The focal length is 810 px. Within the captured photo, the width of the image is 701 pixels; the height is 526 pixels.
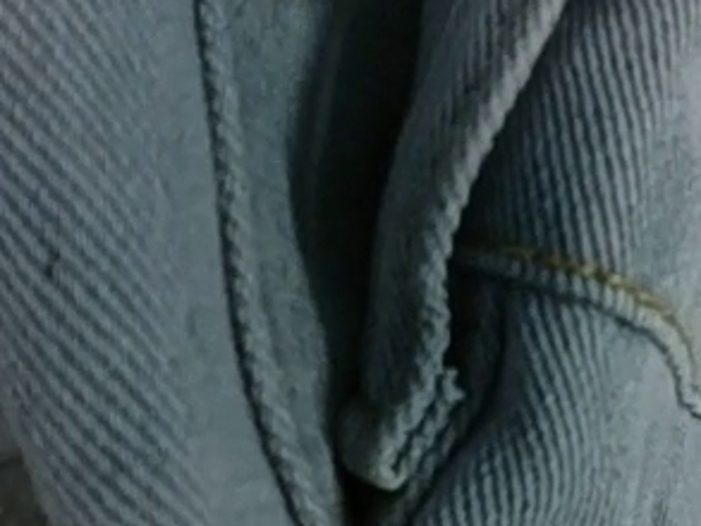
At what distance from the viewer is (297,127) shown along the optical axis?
3.60 inches

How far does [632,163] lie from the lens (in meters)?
0.07

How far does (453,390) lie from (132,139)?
0.04 metres

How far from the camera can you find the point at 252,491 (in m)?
0.07

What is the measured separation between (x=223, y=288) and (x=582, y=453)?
0.124ft

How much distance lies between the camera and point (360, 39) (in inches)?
3.80

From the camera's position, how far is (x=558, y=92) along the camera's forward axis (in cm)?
7.6

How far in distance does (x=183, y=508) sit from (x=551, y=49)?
55 millimetres

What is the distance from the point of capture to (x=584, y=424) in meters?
0.07

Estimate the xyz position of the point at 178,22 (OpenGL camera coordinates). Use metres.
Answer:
(-0.017, 0.023, -0.074)

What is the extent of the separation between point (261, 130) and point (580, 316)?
0.04m

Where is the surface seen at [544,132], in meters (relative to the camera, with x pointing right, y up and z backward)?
(0.019, 0.013, -0.077)

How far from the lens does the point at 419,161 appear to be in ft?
0.26

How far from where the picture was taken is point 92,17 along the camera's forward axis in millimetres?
66

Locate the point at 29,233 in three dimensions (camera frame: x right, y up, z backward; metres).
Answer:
(-0.027, 0.002, -0.064)

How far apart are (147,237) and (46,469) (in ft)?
0.07

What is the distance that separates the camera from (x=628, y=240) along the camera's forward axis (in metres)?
0.07
